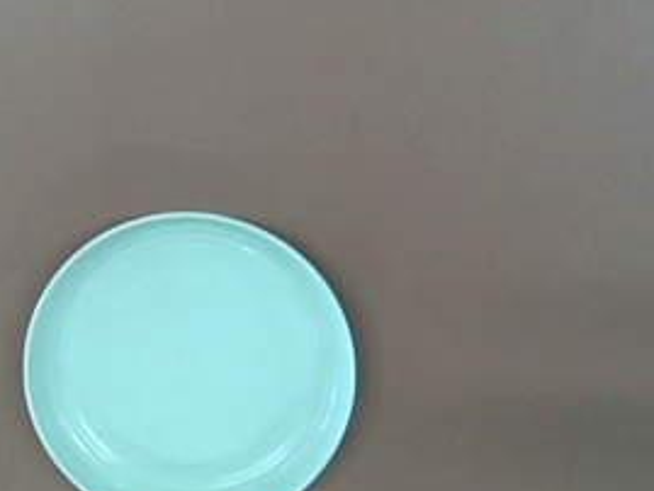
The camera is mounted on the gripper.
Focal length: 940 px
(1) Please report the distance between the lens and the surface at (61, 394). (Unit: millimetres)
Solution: 571 mm.
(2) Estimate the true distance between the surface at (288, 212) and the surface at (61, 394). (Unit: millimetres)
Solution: 179 mm.
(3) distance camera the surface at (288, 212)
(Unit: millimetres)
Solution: 567 mm.
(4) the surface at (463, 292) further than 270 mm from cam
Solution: Yep.
